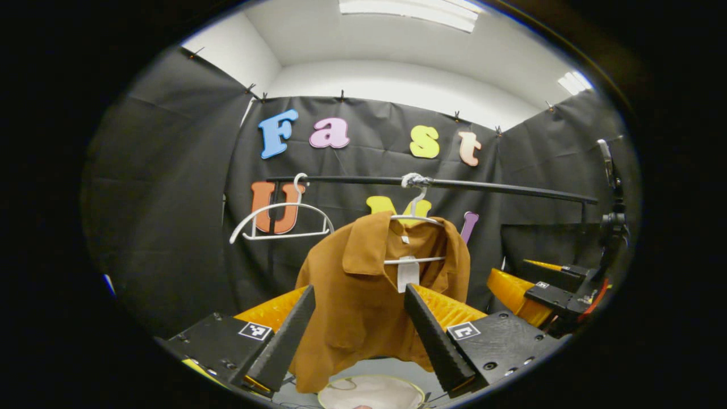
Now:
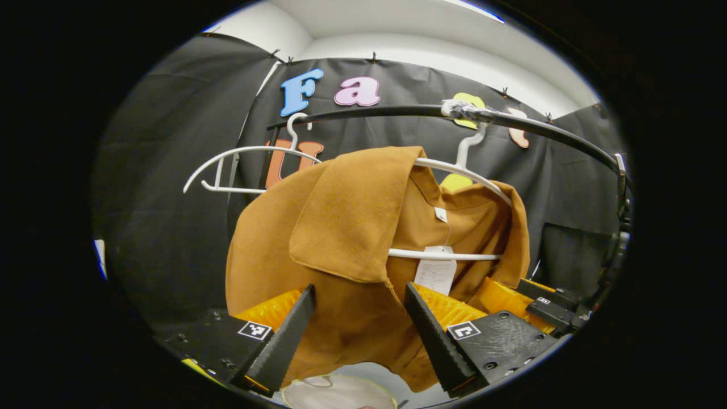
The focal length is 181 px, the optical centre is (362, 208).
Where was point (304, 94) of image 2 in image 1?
[282, 136]
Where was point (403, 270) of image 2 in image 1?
[391, 271]
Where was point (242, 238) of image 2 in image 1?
[313, 267]
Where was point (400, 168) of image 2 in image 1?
[384, 224]
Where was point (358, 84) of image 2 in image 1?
[329, 125]
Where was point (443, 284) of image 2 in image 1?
[414, 277]
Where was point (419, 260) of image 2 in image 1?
[397, 264]
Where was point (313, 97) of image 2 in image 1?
[290, 140]
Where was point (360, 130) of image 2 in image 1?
[335, 170]
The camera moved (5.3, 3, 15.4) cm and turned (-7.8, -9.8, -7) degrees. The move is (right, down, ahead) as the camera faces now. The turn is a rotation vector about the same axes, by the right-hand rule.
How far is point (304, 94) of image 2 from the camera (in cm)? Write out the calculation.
In image 1: (282, 136)
Lens distortion: too large to triangulate
Estimated depth ≈ 71.3 cm
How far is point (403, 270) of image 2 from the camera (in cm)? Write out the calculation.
In image 1: (391, 271)
Lens distortion: too large to triangulate
Estimated depth ≈ 14.9 cm
